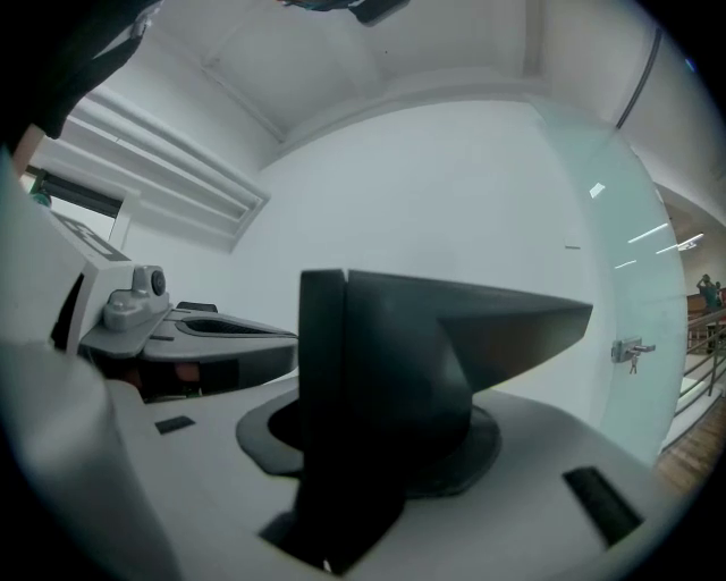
From the camera's point of view, is pixel column 430, row 362 or pixel column 364, row 175 farther away? Tell me briefly. The farther one is pixel column 364, row 175.
depth check: pixel column 353, row 346 vs pixel column 256, row 202, which is farther
Tell me briefly. Farther: pixel column 256, row 202
Depth to the telephone at column 391, row 387, please. (Unit: mm) Tell me briefly. Somewhere near 56 mm.
